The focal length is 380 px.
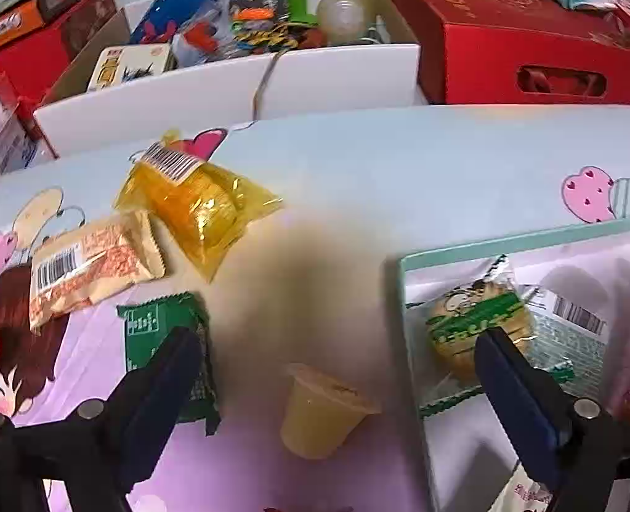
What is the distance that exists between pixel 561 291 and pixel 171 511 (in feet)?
0.832

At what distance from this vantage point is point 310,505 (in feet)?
0.504

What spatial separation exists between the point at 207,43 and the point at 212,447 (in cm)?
44.1

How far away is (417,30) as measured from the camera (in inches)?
15.35

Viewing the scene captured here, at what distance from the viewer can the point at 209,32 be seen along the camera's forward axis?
41.8 cm

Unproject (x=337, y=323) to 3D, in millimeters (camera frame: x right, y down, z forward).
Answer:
(12, 37, 206)

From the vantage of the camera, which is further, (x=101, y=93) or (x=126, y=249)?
(x=101, y=93)

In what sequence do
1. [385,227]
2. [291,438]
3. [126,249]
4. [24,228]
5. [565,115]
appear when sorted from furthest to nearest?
1. [565,115]
2. [24,228]
3. [385,227]
4. [126,249]
5. [291,438]

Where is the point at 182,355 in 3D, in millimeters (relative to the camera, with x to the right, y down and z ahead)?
(-36, 27, 95)

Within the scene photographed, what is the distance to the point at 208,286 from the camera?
0.224 meters

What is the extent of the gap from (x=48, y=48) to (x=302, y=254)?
0.445 metres

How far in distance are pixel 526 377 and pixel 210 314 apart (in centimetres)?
17.5

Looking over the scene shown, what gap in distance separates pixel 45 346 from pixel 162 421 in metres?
0.191

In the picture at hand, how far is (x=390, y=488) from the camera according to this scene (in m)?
0.155

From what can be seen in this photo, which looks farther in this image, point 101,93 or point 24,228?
point 101,93

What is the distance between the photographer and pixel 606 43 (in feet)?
1.041

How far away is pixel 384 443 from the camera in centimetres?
16.8

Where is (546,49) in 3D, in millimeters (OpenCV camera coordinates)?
(263, -232, 325)

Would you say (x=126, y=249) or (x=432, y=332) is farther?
(x=126, y=249)

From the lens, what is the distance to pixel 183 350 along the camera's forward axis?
0.315 ft

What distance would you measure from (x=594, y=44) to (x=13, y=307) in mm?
652

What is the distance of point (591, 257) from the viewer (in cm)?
20.6

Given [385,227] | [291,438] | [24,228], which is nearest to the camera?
[291,438]
